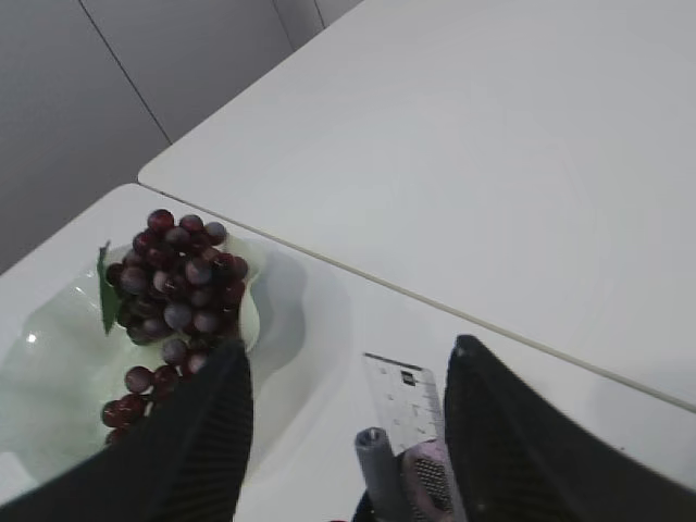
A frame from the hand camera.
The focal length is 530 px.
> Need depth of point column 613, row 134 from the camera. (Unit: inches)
18.2
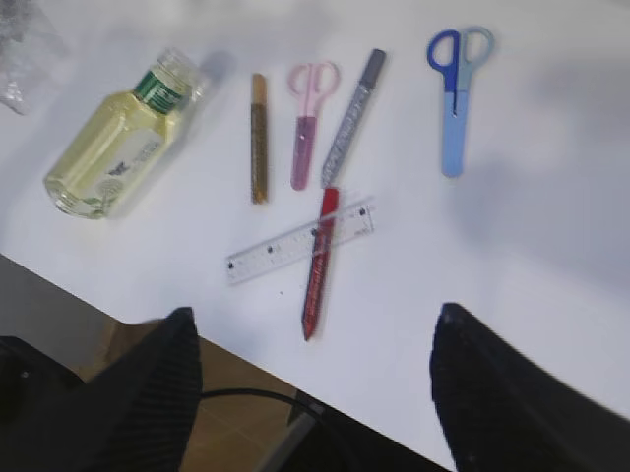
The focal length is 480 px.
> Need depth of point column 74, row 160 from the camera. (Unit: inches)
19.9
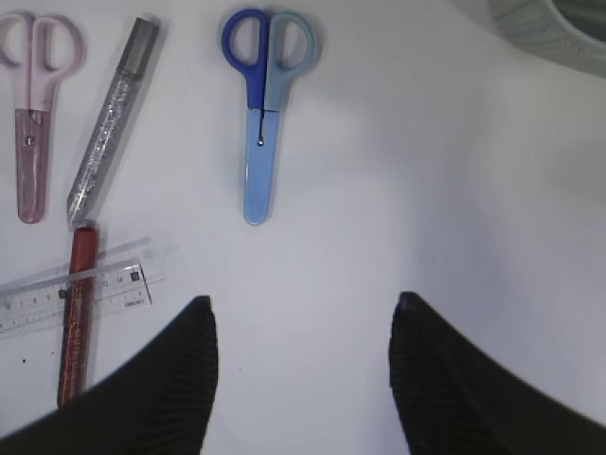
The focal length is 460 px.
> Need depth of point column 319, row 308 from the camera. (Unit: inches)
11.6
